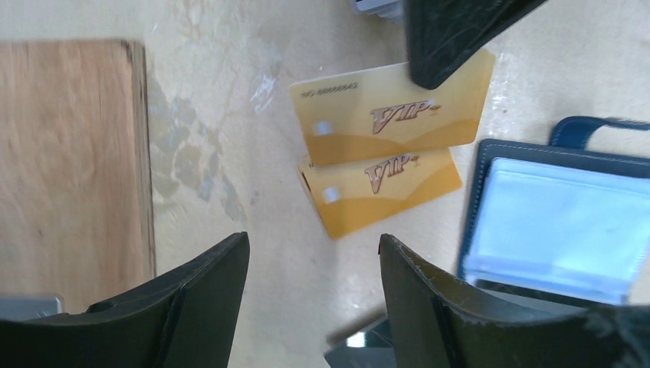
For my depth test, please say which of pixel (248, 353) and the orange-gold card at (391, 115) is the farther object.
Answer:
pixel (248, 353)
Could you estimate how far the wooden board at (70, 153) is from the camera? Write numbers in words.
Answer:
twenty-one centimetres
please estimate depth for pixel (336, 303)
Write numbers in words.
Answer:
twenty-two centimetres
distance from camera to pixel (374, 274)? Write numbers in words.
Answer:
twenty-two centimetres
Looking at this photo, what's the depth of pixel (530, 101)? Write numbers in words.
Answer:
twenty centimetres
Which is farther away in this picture, pixel (509, 67) or pixel (178, 243)?
Answer:
pixel (178, 243)
How far is pixel (424, 198) from me, looking through this camera? Write numbers in words.
Answer:
twenty centimetres
